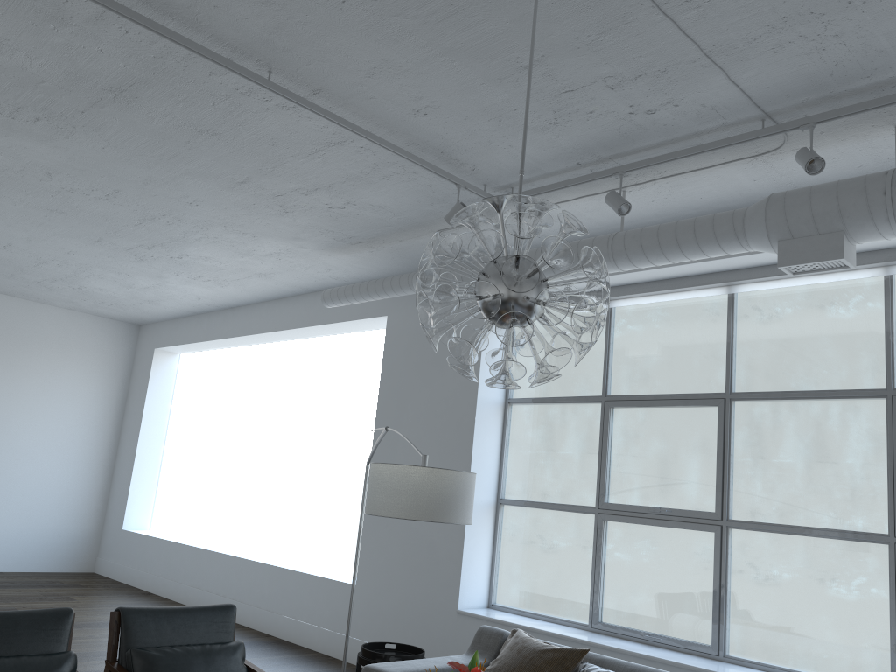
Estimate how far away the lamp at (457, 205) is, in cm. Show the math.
Opposite edges: (460, 186), (446, 222)
True size ≈ 22.8 cm
Size in the image = sqrt((460 - 446)^2 + (222 - 186)^2) = 39 px
Focal length ≈ 780 px
Distance from the camera = focal length * true size / size in the image = 780 * 22.8 / 39 = 456.0 cm
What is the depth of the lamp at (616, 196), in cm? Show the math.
Opposite edges: (620, 175), (631, 208)
True size ≈ 18.6 cm
Size in the image = sqrt((631 - 620)^2 + (208 - 175)^2) = 35 px
Distance from the camera = focal length * true size / size in the image = 780 * 18.6 / 35 = 414.5 cm
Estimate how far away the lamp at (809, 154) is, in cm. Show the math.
Opposite edges: (809, 125), (821, 172)
True size ≈ 21.5 cm
Size in the image = sqrt((821 - 809)^2 + (172 - 125)^2) = 49 px
Distance from the camera = focal length * true size / size in the image = 780 * 21.5 / 49 = 342.2 cm
